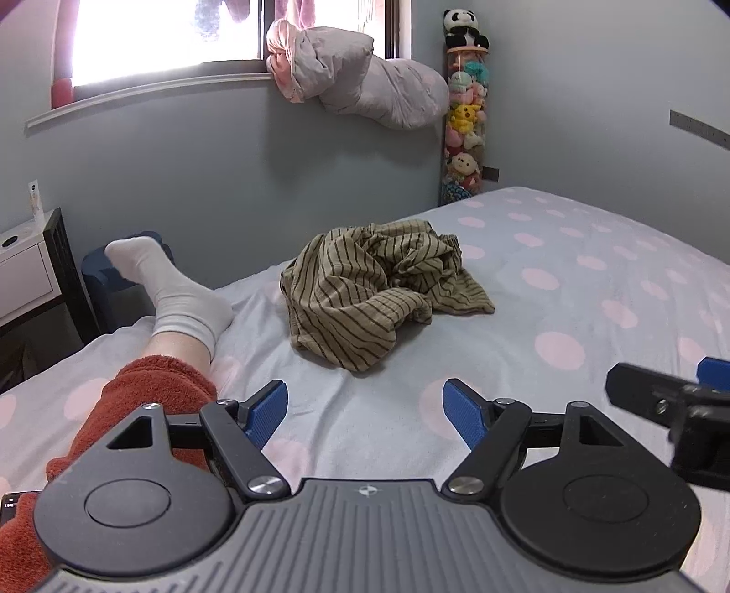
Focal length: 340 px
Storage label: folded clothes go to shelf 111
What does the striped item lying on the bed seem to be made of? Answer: Fabric
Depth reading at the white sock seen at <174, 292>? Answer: about 410 mm
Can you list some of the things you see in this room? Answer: Bed, striped cloth, stuffed toys, window, pillow, white sock
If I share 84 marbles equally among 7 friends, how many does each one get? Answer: Each friend gets 12 marbles.
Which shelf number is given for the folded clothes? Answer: Shelf 111
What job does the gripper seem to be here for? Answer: Probably handling or folding laundry
